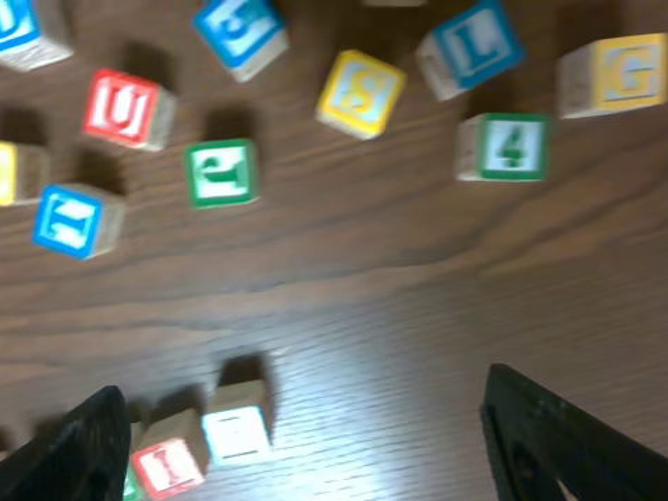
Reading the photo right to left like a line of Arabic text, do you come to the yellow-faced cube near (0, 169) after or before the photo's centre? after
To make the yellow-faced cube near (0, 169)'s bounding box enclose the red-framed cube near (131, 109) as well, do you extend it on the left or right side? right
